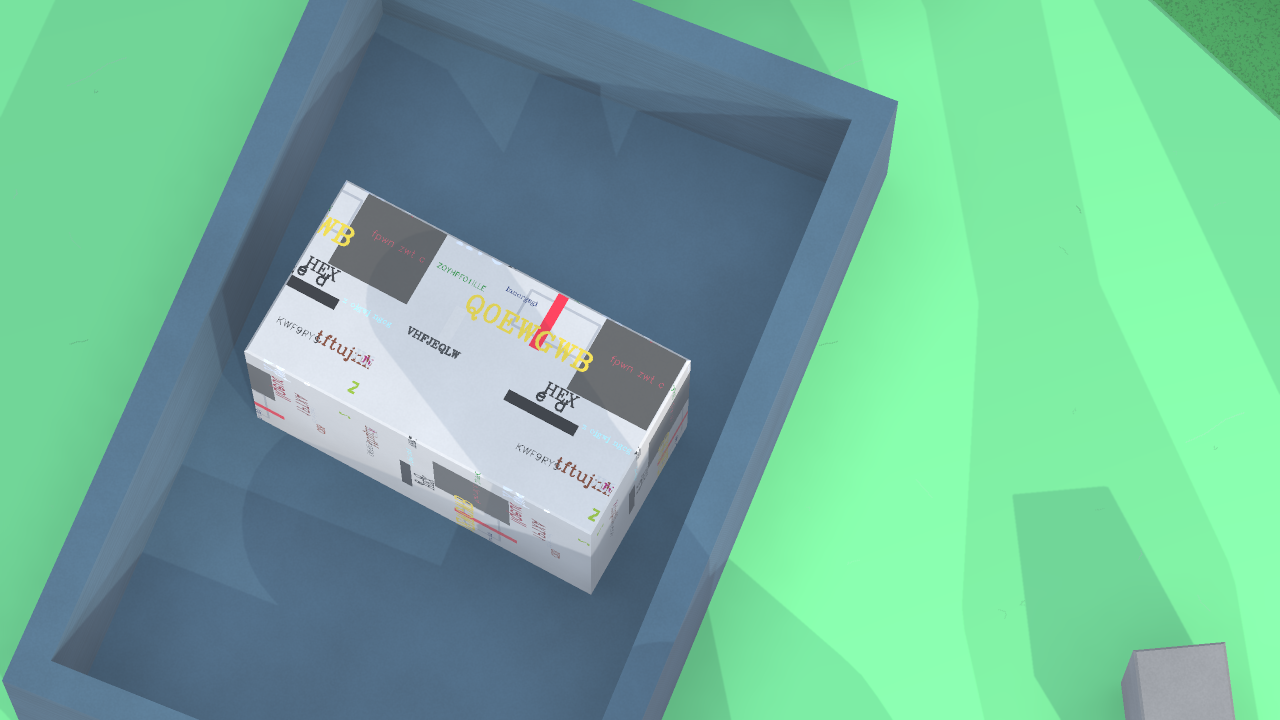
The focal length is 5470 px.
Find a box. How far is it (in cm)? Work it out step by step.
Pixel: (468, 386)
Endpoints: (283, 287), (653, 484)
Size in pixels = sqrt((653 - 283)^2 + (484 - 287)^2) = 419 px
Physical size ≈ 14.6 cm
Distance = focal length * physical size / size in pixels = 5470 * 14.6 / 419 = 190.6 cm
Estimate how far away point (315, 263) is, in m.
1.84
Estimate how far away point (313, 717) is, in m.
1.87
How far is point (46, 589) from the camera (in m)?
1.81
